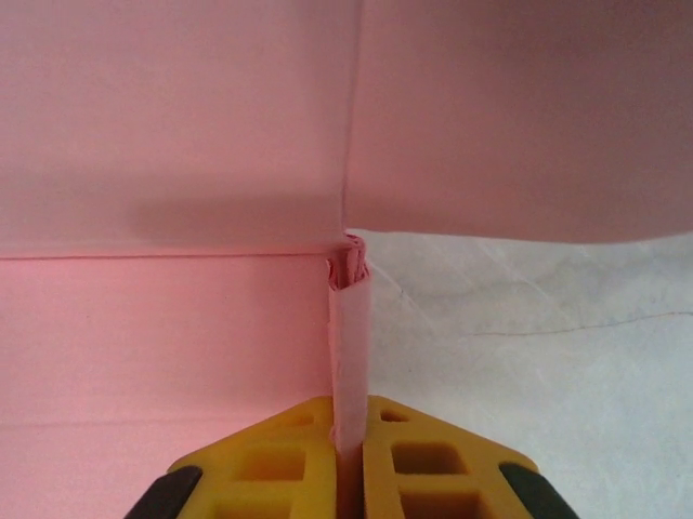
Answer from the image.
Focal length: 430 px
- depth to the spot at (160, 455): 11 centimetres
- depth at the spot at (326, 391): 11 centimetres
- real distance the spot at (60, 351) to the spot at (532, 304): 12 centimetres
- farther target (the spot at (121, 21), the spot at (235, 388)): the spot at (235, 388)
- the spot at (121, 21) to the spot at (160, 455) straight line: 10 centimetres
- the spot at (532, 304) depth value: 11 centimetres
